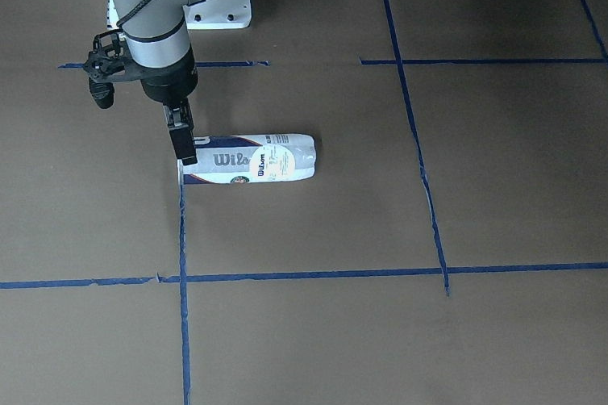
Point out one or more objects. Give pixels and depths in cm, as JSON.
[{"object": "Wilson tennis ball can", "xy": [244, 158], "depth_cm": 85.7}]
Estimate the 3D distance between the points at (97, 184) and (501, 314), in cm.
64.9
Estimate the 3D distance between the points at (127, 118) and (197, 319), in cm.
36.3
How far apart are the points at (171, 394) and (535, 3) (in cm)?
100.5
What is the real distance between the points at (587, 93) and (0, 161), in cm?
103.7
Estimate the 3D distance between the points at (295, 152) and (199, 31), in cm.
33.5
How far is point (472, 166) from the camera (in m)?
0.94
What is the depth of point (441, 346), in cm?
81.1
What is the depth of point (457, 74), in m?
1.01
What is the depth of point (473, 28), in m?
1.06
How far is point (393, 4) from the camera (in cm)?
107.1
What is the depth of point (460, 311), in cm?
83.2
